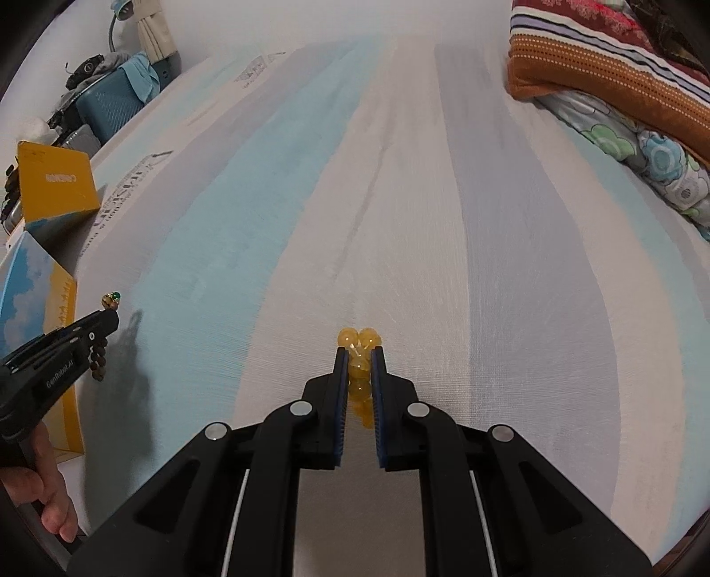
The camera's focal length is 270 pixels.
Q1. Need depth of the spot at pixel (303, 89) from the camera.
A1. 45.2 cm.

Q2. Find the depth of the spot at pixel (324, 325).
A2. 18.4 cm.

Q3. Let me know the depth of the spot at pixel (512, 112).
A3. 40.8 cm.

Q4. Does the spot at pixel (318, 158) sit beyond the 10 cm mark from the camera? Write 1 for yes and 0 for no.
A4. 1

